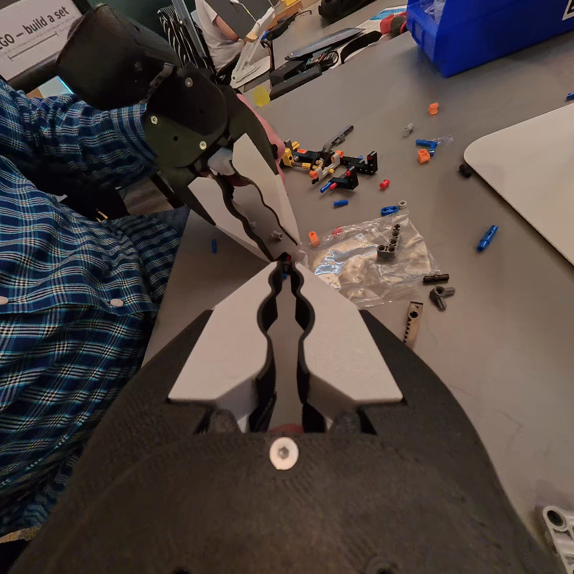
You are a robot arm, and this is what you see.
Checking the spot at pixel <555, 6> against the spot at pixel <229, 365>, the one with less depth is the spot at pixel <229, 365>.
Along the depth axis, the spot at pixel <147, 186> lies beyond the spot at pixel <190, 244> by 1.916 m.
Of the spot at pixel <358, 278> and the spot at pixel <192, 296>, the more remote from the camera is the spot at pixel <192, 296>.
